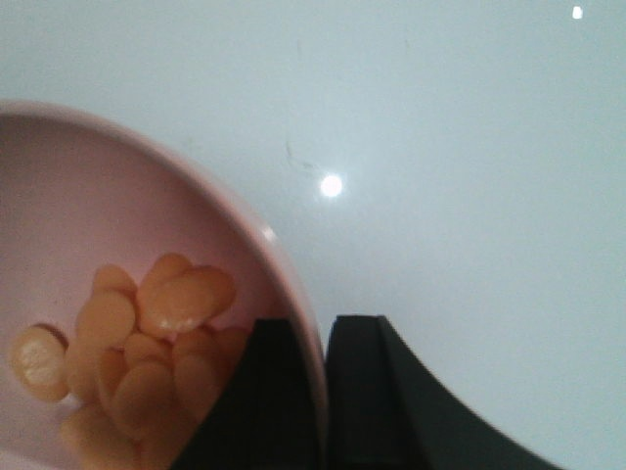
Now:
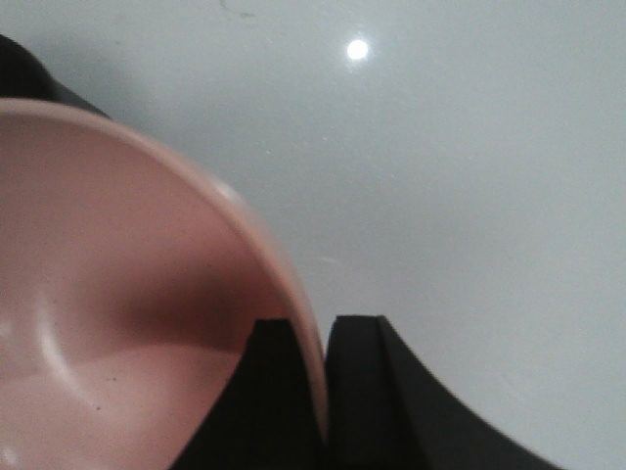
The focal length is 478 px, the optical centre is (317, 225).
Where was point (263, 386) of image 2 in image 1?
on the gripper
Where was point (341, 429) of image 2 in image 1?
on the gripper
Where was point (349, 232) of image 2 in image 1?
hidden
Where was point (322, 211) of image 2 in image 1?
hidden
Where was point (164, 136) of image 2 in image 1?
hidden
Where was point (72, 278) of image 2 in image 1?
hidden
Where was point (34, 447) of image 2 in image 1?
out of view
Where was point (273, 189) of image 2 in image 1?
hidden
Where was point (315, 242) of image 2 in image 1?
hidden
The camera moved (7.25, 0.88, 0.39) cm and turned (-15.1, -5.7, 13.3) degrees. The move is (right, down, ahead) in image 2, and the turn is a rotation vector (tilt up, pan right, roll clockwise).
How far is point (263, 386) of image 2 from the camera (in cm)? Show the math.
Match in image 1: it moves with the camera, so can't triangulate
Estimated depth ≈ 8.8 cm
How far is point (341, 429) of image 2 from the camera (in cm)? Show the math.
Match in image 1: it moves with the camera, so can't triangulate
Estimated depth ≈ 8.0 cm
